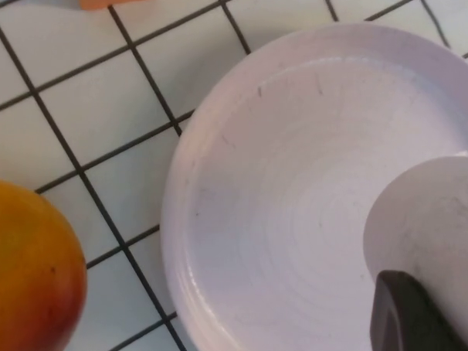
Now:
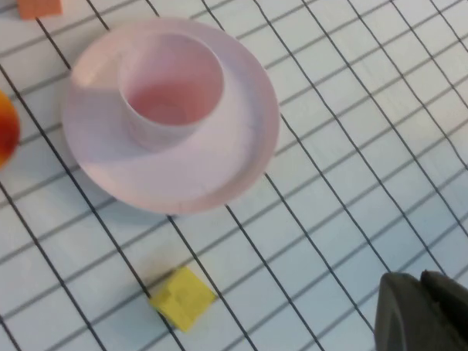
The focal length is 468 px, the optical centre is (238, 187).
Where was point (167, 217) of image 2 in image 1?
out of view
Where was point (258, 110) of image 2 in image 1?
out of view
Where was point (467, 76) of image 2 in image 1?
out of view
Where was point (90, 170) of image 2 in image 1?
[206, 325]
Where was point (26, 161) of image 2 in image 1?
[99, 304]
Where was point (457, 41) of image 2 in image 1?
out of view
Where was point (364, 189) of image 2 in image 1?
out of view
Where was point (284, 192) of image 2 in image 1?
out of view
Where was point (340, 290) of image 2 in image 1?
out of view
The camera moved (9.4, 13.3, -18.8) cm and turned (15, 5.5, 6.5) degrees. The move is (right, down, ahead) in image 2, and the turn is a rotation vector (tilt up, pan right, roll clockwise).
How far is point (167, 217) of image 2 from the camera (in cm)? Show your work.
Match in image 1: out of view, so can't triangulate
Depth ≈ 39.2 cm
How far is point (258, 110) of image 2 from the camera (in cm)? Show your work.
Match in image 1: out of view, so can't triangulate
Depth ≈ 43.8 cm
